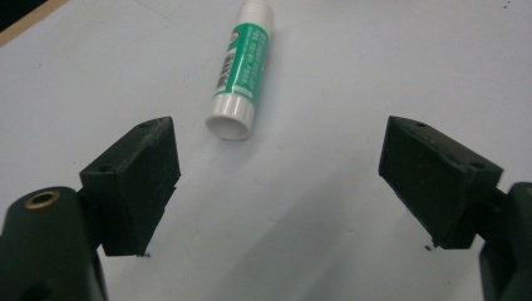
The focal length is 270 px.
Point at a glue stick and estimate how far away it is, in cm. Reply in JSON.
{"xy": [241, 72], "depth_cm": 15.3}
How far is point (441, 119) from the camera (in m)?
0.138
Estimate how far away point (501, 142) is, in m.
0.126
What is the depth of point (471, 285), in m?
0.103
